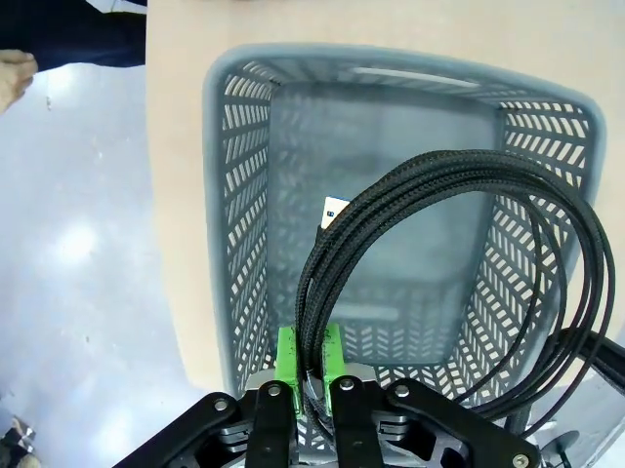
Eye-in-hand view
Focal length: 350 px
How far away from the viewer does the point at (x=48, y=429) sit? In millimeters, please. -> It's roughly 1855 millimeters from the lens.
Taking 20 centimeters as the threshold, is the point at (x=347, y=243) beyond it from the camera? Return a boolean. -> False
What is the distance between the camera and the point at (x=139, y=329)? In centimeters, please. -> Looks like 140.2 centimeters.
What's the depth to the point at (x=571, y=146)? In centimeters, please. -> I'd estimate 17.6 centimeters.
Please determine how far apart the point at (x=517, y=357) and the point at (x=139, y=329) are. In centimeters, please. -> Roughly 153.0 centimeters in a straight line.
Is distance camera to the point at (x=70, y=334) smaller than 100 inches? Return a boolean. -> True
